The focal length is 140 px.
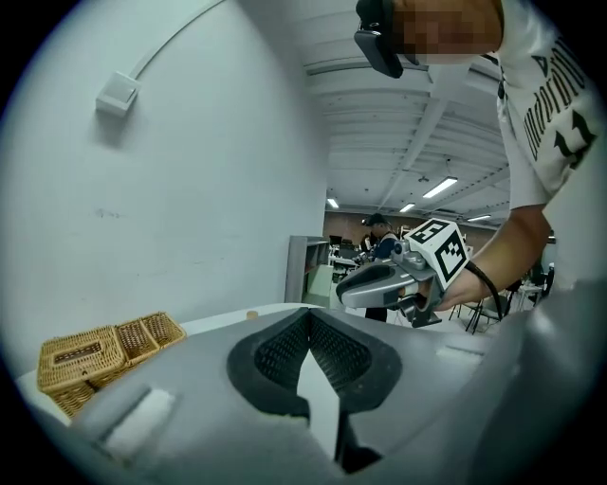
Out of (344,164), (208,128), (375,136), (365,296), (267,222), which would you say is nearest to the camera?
(365,296)

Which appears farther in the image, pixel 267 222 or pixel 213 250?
pixel 267 222

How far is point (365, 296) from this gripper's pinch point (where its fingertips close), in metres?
0.108

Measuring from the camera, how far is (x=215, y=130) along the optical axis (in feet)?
1.271

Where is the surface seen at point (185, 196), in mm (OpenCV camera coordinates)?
(-364, -135, 355)

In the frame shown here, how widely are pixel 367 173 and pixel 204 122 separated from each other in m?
3.305

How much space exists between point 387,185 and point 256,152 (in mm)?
3666

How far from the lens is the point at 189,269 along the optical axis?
394mm

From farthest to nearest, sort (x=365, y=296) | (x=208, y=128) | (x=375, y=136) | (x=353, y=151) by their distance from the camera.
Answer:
(x=353, y=151)
(x=375, y=136)
(x=208, y=128)
(x=365, y=296)

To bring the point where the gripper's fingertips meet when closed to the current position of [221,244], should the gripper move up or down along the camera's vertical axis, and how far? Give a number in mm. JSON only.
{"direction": "up", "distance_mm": 36}

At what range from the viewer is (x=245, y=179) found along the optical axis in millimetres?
580

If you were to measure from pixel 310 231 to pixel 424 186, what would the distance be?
3425 millimetres

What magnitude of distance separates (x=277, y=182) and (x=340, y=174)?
2.879 meters

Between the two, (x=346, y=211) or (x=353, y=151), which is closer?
(x=353, y=151)

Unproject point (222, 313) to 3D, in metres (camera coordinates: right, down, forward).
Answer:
(-0.354, 0.317, 0.532)

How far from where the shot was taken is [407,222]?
436.2 centimetres

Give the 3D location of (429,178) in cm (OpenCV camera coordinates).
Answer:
(269.8, -133.9, 236.0)

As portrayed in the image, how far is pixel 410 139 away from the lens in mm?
1536

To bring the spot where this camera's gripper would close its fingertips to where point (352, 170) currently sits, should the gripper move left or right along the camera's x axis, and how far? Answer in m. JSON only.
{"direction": "right", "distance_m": 1.021}

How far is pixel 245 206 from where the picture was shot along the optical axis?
60.8 centimetres

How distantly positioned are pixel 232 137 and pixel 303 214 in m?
0.851

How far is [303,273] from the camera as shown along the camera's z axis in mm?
1003

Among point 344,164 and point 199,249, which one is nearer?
point 199,249

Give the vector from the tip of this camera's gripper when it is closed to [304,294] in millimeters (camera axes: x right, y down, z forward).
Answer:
(0, 505, 1317)

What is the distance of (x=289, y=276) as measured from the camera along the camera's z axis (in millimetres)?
1032

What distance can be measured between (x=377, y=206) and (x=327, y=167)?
3.111 meters

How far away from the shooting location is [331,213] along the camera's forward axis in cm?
474.8
